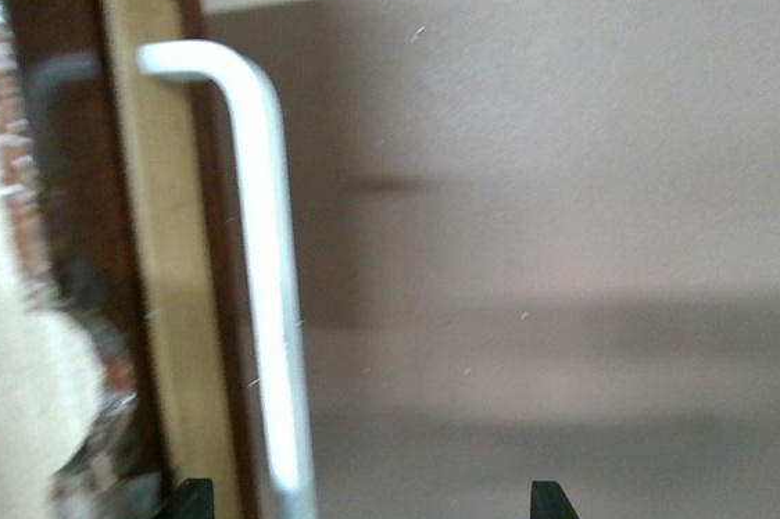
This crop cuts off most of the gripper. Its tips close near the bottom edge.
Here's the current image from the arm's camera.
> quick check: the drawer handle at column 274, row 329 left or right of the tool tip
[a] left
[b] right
a
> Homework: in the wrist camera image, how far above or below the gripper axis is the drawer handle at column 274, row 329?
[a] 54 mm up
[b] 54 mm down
a
